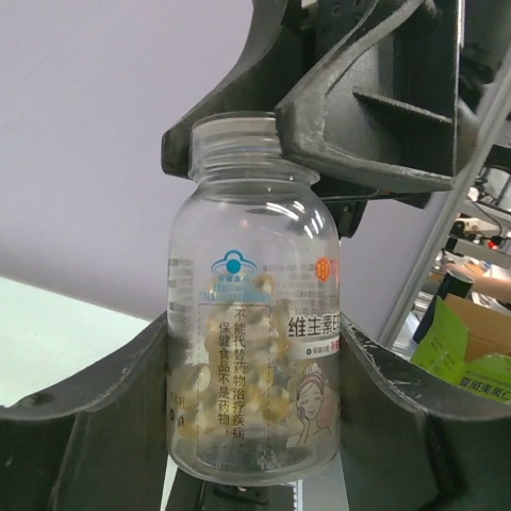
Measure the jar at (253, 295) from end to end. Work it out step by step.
Actual size: about 9.6 cm
Endpoints: (253, 114), (253, 485)
Size in the image = 485 - 114 = 371 px
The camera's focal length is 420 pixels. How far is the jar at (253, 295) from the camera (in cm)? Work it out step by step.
Depth = focal length * actual size / size in the image = 420 * 9.6 / 371 = 10.9 cm
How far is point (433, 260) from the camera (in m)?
0.799
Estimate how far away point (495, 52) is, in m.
0.222
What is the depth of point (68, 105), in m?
0.764
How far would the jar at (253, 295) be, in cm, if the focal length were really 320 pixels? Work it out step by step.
Depth = focal length * actual size / size in the image = 320 * 9.6 / 371 = 8.3 cm
